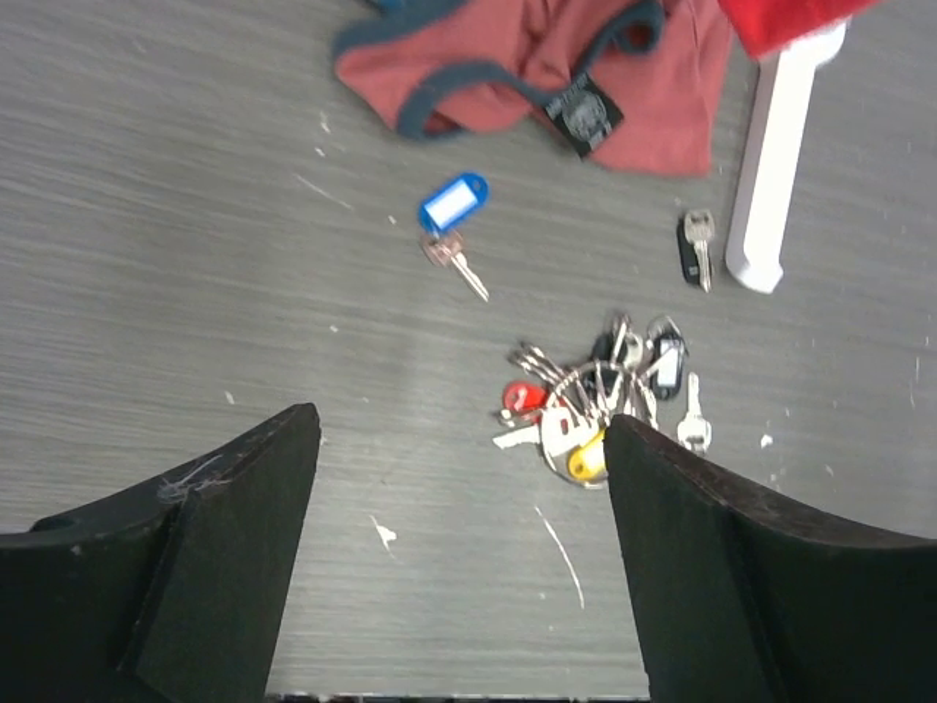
1. In a mirrored copy of this image, which would be further left, the blue-tagged key at x=460, y=198 or the silver key at x=697, y=220?
The silver key
2. Which vertical edge of the picture, left or right, is furthest from the silver key at x=697, y=220?
Left
